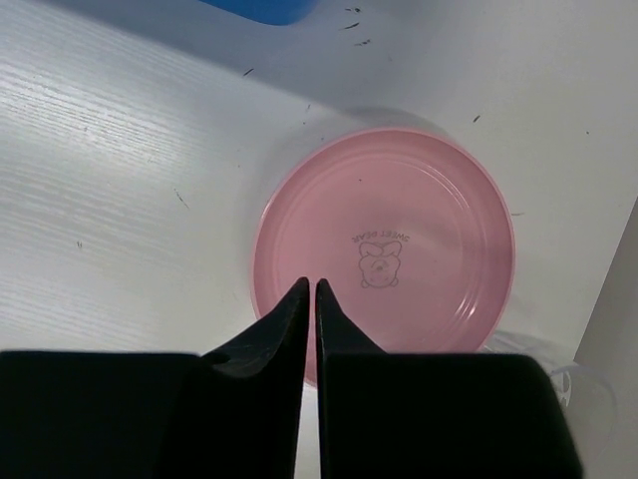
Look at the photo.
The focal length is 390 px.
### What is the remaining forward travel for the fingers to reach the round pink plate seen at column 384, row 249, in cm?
10.3 centimetres.

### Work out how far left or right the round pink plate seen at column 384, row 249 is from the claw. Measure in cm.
Right 4.8 centimetres.

